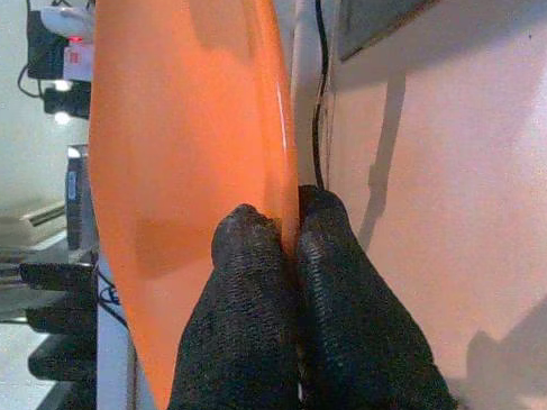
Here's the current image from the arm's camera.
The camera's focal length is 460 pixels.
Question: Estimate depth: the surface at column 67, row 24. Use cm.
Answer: Roughly 46.1 cm

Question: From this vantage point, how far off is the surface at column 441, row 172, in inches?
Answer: Roughly 7.4 in

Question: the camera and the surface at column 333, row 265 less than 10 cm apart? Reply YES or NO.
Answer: YES

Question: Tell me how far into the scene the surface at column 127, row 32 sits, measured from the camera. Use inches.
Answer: Roughly 8.1 in

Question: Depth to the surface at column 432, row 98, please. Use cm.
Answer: Roughly 20.2 cm

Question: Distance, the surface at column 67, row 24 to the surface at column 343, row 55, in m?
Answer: Roughly 0.294 m

